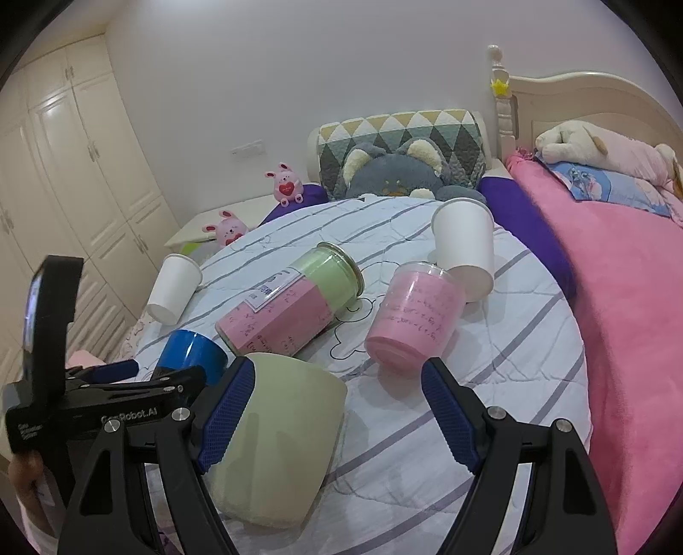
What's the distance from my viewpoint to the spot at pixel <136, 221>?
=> 1.472 m
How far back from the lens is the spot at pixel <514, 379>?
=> 0.162 m
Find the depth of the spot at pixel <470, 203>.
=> 0.234 m
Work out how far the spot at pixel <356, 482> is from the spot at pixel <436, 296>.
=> 0.141 m
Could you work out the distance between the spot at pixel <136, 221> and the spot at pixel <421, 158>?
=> 1.896 m
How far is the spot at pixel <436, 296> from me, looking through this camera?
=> 0.177 m
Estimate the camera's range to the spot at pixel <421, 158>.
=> 0.792 m
